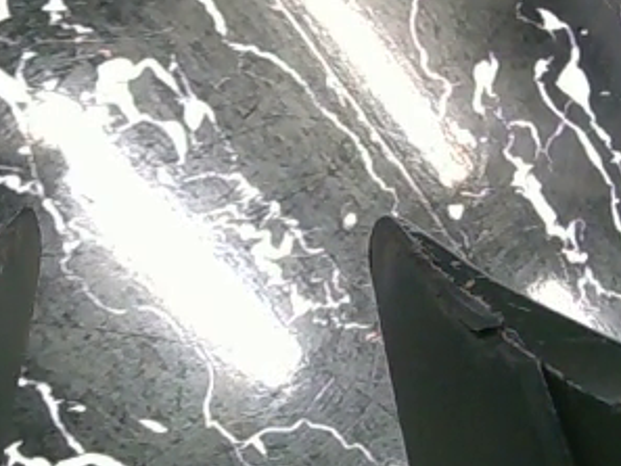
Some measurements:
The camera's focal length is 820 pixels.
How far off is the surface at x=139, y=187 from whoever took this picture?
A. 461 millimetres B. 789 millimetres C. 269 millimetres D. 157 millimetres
C.
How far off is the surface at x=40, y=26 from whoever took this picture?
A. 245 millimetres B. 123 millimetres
A.
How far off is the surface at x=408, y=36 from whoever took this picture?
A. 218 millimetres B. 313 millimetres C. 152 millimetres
B.
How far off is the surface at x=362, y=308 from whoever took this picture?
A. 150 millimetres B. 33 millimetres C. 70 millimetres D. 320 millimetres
D.
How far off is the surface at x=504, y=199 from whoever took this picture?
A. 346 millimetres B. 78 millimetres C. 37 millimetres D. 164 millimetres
A.
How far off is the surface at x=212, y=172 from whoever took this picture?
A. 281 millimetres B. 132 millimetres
A.
